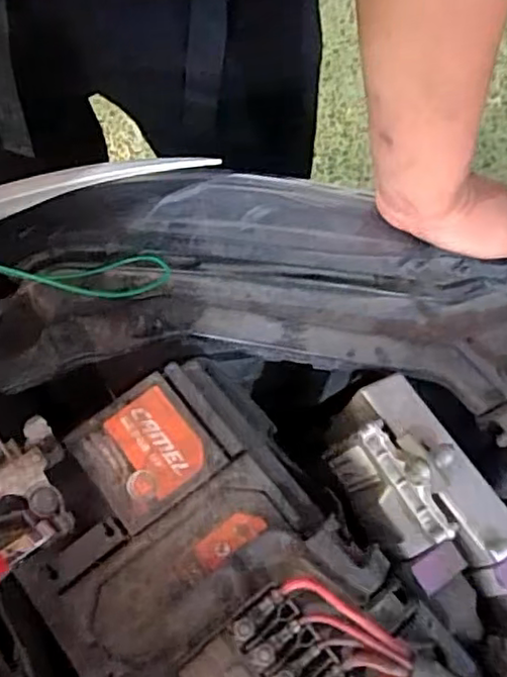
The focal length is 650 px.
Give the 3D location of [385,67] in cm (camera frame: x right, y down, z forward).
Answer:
(7.5, -15.5, 38.5)

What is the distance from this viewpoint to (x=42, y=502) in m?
0.376

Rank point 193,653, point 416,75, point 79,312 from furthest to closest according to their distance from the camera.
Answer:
point 79,312 > point 416,75 > point 193,653

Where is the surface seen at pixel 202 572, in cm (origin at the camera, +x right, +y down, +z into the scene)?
(-2.9, 13.4, 36.5)

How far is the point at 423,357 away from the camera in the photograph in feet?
1.413

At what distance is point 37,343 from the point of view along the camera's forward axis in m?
0.420

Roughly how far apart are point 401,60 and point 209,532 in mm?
290

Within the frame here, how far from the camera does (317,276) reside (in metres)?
0.478

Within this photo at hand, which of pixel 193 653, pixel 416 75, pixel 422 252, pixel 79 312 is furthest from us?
pixel 422 252

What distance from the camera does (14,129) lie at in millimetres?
532

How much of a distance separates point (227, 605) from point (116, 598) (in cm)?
6.4

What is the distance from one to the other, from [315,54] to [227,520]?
0.458 meters

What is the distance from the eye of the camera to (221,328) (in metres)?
0.436

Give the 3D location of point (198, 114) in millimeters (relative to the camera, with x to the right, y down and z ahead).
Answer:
(-49, -195, 572)

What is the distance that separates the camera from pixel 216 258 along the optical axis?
0.462 meters

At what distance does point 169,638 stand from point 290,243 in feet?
0.915

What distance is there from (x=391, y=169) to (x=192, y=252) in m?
0.145

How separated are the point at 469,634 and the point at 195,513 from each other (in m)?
0.181

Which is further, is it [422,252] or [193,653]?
[422,252]

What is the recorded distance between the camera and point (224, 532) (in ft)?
1.232

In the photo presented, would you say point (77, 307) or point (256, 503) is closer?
point (256, 503)

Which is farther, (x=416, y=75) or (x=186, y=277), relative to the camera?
(x=186, y=277)

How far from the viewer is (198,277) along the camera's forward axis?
456 millimetres
